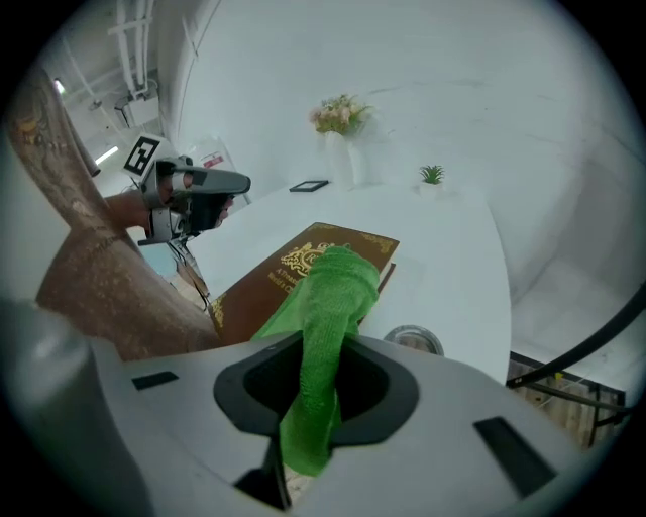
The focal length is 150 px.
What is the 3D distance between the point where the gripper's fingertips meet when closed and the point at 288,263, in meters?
0.116

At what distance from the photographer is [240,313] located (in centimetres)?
15.4

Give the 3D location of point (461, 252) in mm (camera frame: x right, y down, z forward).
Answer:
(235, -7, 205)

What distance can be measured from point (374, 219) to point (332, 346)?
31.4 cm

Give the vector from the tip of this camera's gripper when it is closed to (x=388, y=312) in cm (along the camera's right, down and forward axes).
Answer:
(8.6, 1.5, 6.4)

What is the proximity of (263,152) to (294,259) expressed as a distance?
0.921m

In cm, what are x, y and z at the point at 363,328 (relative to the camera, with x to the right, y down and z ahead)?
(4.8, 8.3, 16.4)

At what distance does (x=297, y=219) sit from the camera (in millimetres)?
427

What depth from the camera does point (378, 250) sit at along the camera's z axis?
184 millimetres

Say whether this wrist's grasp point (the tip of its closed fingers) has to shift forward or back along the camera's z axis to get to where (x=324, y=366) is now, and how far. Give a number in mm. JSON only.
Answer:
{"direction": "back", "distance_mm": 29}

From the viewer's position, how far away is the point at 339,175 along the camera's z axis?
0.483 metres

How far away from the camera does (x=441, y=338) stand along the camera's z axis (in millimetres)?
129

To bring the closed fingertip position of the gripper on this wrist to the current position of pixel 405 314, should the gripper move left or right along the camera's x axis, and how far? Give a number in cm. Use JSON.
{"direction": "right", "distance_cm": 10.6}

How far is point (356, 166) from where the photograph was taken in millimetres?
523

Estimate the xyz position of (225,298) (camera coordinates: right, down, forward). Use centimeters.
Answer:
(-12.7, 5.4, 17.6)

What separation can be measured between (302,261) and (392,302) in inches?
5.07

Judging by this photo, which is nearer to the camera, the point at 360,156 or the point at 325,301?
the point at 325,301

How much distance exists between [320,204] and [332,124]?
0.255 meters

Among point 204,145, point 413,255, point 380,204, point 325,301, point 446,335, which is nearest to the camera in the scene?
point 325,301

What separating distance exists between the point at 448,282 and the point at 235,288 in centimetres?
29.4

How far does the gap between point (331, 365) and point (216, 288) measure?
300mm

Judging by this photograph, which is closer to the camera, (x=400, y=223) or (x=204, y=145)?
(x=400, y=223)

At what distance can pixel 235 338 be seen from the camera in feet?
0.454

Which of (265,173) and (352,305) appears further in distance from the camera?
(265,173)

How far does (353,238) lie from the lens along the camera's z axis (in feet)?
0.704

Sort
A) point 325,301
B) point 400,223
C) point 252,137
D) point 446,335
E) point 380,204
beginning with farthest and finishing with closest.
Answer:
point 252,137
point 380,204
point 400,223
point 446,335
point 325,301

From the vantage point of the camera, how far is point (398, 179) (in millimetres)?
460
